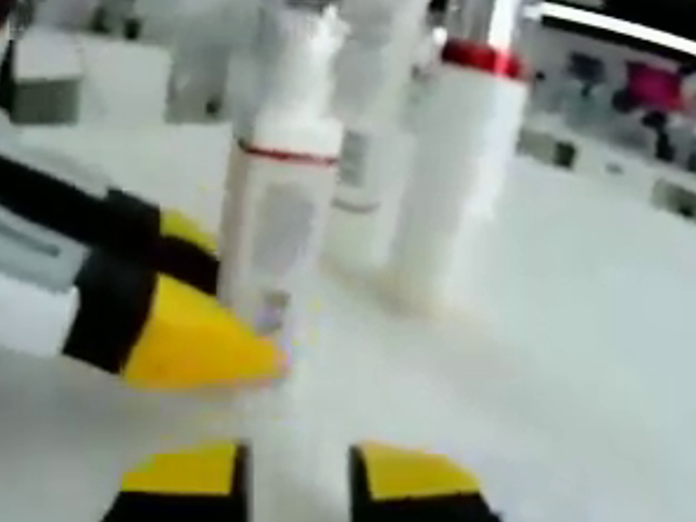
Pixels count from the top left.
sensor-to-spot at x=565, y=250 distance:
40 cm
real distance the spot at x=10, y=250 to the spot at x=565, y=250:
40 cm
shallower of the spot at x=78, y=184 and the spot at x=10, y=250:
the spot at x=10, y=250
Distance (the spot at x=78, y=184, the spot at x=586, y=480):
21 cm
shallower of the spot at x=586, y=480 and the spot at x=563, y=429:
the spot at x=586, y=480
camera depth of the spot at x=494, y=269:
33 cm
